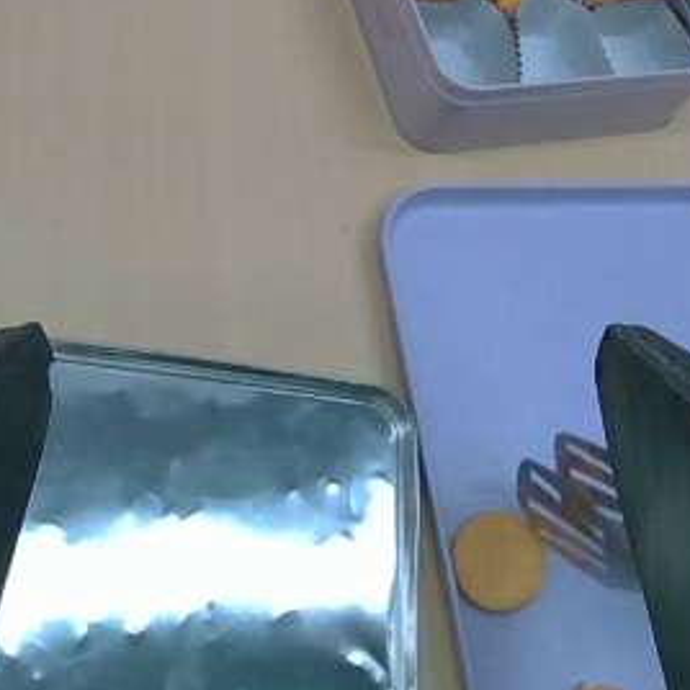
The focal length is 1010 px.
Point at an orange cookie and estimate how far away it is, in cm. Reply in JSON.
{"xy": [495, 547], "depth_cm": 43.4}
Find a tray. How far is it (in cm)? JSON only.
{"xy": [204, 662], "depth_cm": 38.3}
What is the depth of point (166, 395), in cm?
42.3
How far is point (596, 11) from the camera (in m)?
0.573
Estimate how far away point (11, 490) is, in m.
0.135
